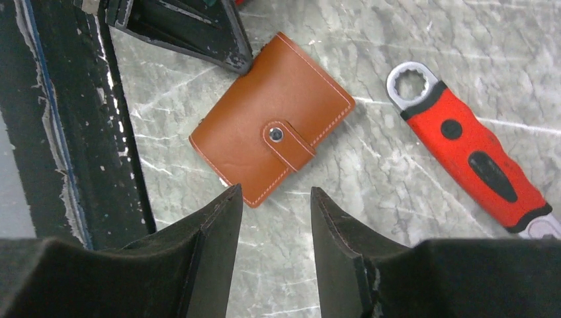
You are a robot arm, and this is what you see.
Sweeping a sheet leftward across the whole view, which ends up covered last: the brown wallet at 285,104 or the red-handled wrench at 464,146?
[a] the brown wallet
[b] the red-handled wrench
[a] the brown wallet

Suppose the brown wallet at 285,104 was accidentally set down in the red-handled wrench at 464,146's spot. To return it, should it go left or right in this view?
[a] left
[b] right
[a] left

